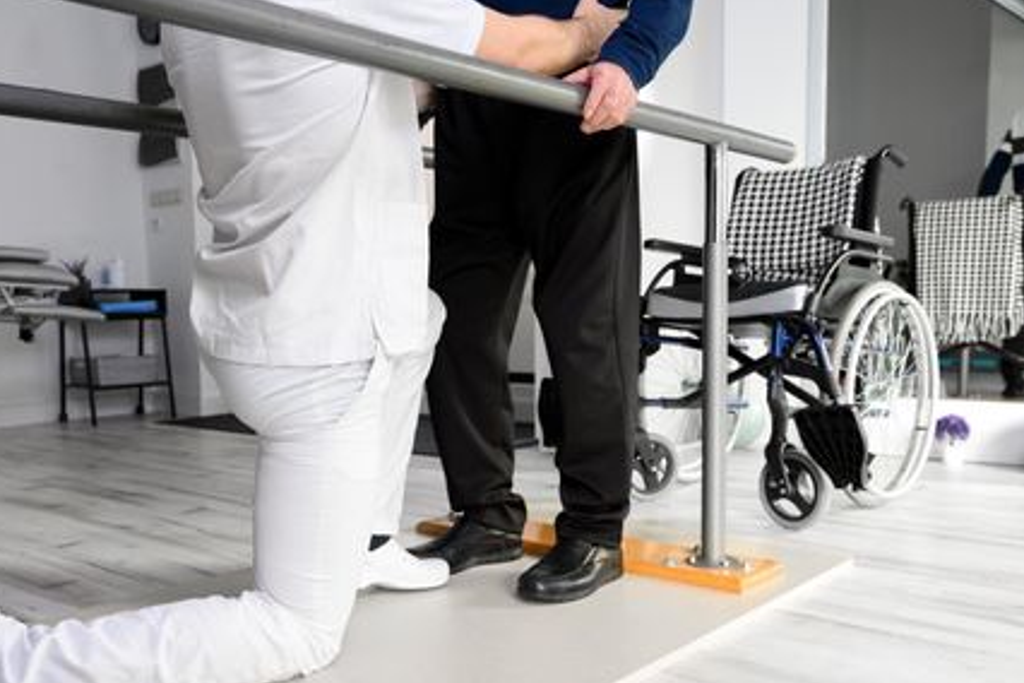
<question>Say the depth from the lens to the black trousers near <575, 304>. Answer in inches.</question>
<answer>The depth is 94.9 in.</answer>
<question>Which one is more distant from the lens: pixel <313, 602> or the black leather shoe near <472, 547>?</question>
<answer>That's the black leather shoe near <472, 547>.</answer>
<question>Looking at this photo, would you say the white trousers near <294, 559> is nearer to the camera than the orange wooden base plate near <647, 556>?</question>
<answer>yep</answer>
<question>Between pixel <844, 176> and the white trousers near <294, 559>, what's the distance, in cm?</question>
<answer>Straight line: 210.7 cm.</answer>
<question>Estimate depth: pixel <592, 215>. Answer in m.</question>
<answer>That's 2.391 m.</answer>
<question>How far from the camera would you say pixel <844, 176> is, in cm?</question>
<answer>Roughly 353.8 cm.</answer>
